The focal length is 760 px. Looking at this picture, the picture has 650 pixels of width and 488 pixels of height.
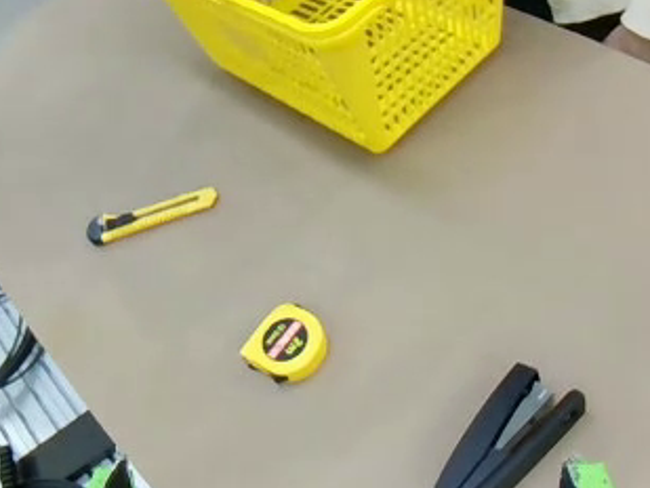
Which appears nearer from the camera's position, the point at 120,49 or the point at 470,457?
the point at 470,457

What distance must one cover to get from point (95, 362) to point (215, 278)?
0.137 m

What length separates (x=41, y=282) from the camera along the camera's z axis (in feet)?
2.491

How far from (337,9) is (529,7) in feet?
0.774

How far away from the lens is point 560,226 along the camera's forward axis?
0.618 m

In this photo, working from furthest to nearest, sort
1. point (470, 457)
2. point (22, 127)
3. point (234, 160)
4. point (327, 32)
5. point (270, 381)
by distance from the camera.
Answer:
point (22, 127) → point (234, 160) → point (270, 381) → point (327, 32) → point (470, 457)

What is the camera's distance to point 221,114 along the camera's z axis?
0.822 metres

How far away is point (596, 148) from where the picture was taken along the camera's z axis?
65.1 cm

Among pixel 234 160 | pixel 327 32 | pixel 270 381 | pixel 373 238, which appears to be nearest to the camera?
pixel 327 32

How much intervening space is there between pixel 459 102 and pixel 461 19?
0.089 m

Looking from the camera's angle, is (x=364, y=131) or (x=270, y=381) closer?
(x=270, y=381)

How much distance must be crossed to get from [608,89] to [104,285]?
525 millimetres

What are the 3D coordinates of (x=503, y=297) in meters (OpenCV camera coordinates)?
(0.142, 0.043, 0.596)

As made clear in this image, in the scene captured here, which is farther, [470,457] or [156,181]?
[156,181]

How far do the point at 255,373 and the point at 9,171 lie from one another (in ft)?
1.536

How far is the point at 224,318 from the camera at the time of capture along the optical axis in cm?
66.6

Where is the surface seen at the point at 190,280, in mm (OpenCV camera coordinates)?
(-125, 34, 701)

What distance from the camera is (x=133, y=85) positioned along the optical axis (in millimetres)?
909

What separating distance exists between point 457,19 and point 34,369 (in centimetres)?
63.6

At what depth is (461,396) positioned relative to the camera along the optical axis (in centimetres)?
56.0

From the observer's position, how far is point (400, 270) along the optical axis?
64.1cm

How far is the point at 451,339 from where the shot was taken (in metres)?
0.589

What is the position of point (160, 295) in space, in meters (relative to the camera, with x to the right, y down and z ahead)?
(-0.153, 0.048, 0.702)
